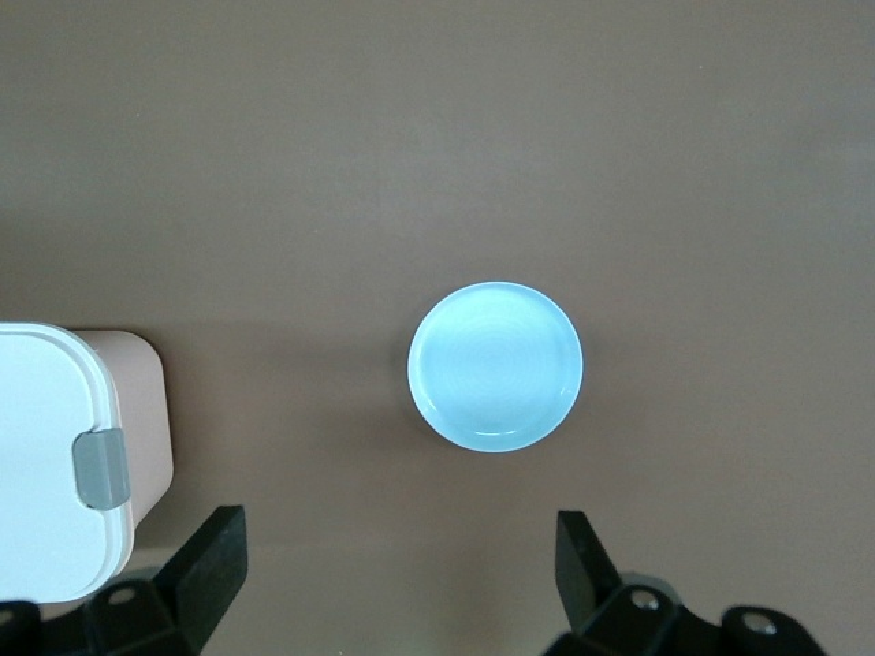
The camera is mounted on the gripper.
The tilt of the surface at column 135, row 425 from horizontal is 77 degrees.
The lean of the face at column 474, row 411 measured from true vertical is 87 degrees.
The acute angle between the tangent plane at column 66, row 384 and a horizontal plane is 4 degrees.
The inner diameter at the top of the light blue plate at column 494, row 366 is 172 millimeters.
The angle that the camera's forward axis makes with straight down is 8 degrees.
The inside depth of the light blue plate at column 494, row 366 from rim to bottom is 14 millimeters.
